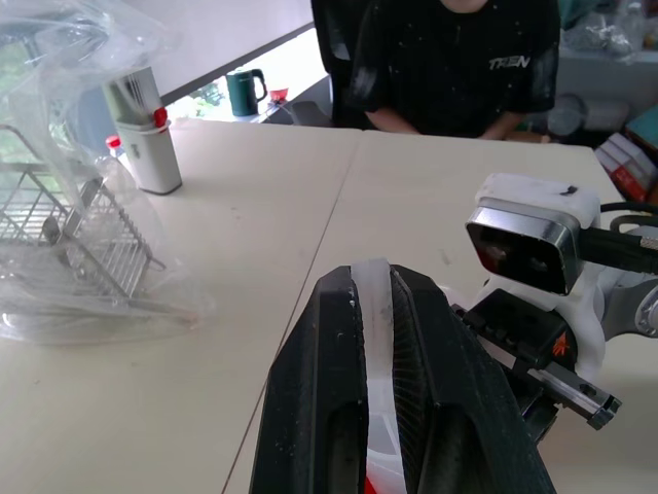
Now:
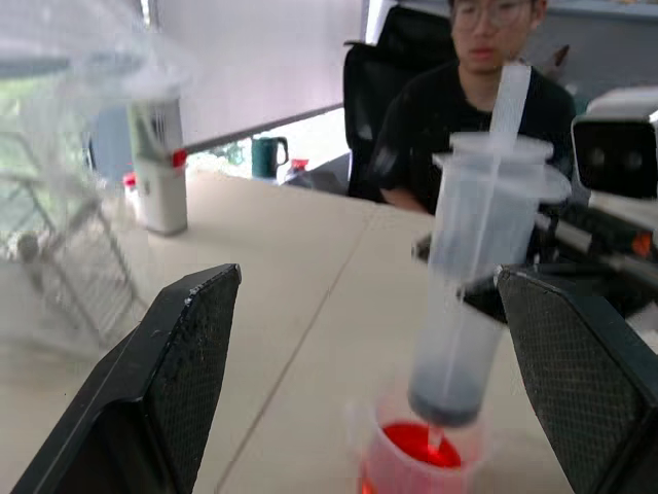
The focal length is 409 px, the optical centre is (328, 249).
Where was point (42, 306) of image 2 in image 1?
[74, 279]
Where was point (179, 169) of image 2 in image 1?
[162, 128]
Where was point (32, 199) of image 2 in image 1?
[36, 183]
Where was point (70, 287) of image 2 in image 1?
[94, 259]
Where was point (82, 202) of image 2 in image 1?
[87, 180]
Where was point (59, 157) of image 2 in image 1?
[55, 142]
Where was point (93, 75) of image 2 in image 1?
[67, 57]
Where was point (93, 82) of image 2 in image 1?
[69, 64]
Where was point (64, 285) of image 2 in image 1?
[88, 259]
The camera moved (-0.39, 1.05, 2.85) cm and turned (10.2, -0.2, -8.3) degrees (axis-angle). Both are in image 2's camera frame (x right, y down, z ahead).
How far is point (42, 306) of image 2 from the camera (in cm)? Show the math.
Same point in image 1: (74, 279)
Lens distortion: small
Corrected for the turn = (74, 279) rotated by (-10.2, 0.2, 8.3) degrees = (64, 315)
Parallax in x = 64 − 42 = 22 px
Pixels from centre = 64 − 328 = -264 px
Depth = (focal length × move right − pixels from centre × move ahead) ÷ parallax = (409 × (-0.39) − (-264) × 2.85) ÷ 22 = (-159.51 − (-752.4)) ÷ 22 = 592.89 ÷ 22 = 26.9 cm
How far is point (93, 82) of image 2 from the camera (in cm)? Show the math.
Same point in image 1: (69, 64)
Lens distortion: small
Corrected for the turn = (69, 64) rotated by (-10.2, 0.2, 8.3) degrees = (111, 114)
Parallax in y = 114 − 82 = 32 px
Pixels from centre = 114 − 249 = -135 px
Depth = (focal length × move down − pixels from centre × move ahead) ÷ parallax = (409 × 1.05 − (-135) × 2.85) ÷ 32 = (429.45 − (-384.75)) ÷ 32 = 814.2 ÷ 32 = 25.4 cm
